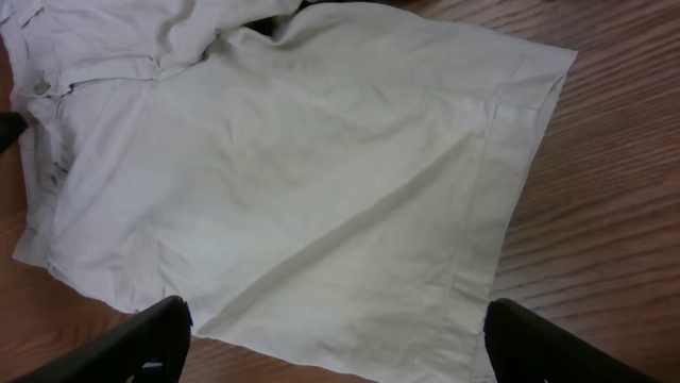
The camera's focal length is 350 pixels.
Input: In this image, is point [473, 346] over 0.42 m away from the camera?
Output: no
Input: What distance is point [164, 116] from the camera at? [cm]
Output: About 33.4 cm from the camera.
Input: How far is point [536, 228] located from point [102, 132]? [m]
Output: Just about 0.419 m.
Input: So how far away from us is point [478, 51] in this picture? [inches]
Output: About 9.0 in.
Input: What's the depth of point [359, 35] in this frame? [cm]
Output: Depth: 25.6 cm.
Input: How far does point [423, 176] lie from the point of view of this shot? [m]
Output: It's 0.252 m away.
